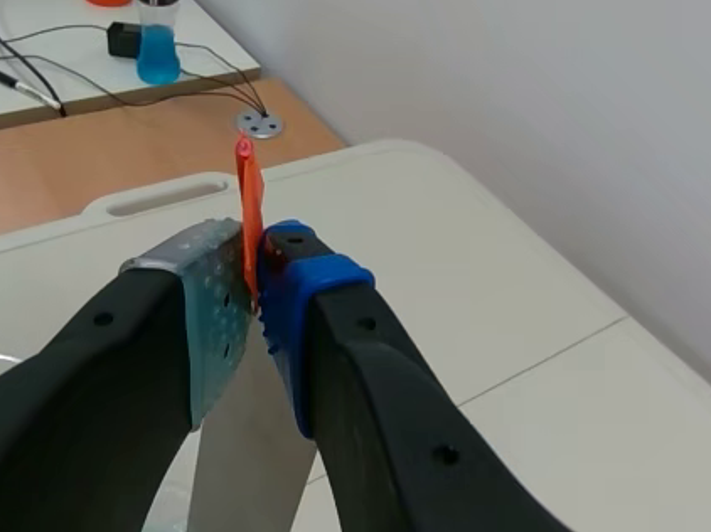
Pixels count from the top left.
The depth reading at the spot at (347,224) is 54.8 cm.
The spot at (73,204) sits 80.0 cm from the camera.
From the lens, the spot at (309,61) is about 100.7 cm away.
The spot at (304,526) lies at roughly 37.0 cm from the camera.
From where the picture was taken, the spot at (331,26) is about 93.4 cm away.
